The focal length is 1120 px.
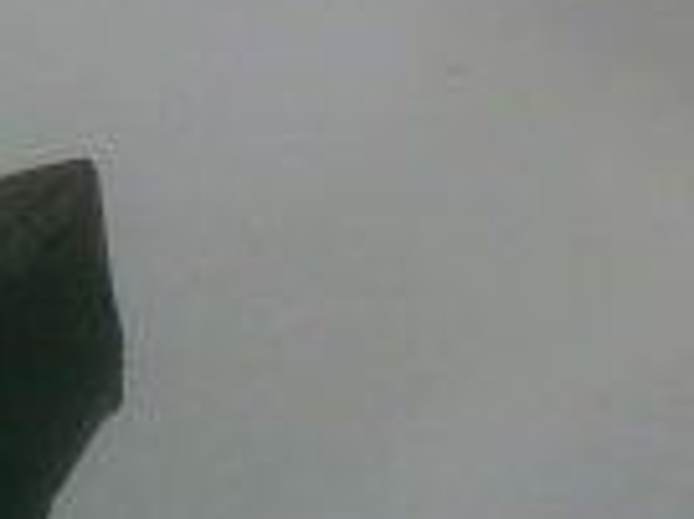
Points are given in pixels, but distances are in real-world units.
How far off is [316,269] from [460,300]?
0.094 ft

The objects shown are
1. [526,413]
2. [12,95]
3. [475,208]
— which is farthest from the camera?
[12,95]

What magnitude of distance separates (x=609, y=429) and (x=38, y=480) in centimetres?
12.7

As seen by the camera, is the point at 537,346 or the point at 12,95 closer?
the point at 537,346

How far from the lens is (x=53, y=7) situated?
0.979 feet

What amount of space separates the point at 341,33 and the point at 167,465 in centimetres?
14.4

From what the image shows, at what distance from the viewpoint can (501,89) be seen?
10.87 inches

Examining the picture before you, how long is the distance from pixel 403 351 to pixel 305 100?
0.282ft

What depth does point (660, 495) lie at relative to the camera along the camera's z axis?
18.1cm

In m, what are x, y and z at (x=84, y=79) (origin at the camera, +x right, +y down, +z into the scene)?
(-0.061, -0.043, 0.273)

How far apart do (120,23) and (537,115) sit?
110 mm

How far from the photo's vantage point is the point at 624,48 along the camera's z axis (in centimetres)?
29.5

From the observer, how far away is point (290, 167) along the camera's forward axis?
24.8cm

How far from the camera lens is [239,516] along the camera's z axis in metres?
0.178

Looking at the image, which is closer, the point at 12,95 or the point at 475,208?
the point at 475,208

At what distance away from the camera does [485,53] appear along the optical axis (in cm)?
28.9

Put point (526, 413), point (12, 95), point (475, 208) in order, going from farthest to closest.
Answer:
point (12, 95)
point (475, 208)
point (526, 413)

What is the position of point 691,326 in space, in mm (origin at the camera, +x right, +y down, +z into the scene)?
(67, 13, 212)

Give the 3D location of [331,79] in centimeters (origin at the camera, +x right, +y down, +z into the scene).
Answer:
(-0.3, -4.5, 27.7)

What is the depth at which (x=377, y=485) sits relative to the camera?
183 mm

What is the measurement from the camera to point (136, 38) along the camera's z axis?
11.34 inches

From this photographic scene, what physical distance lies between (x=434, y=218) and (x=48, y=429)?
15.8cm
